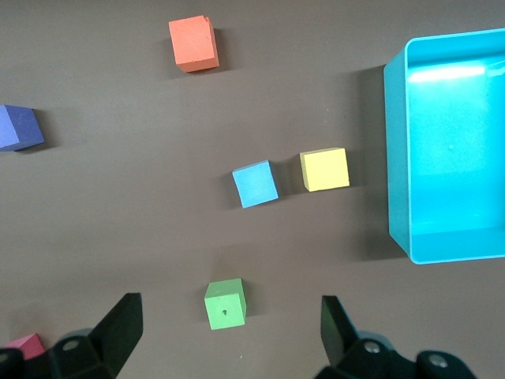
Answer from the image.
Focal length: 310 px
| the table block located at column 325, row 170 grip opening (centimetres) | 7.0 |
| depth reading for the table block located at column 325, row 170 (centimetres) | 47.8 |
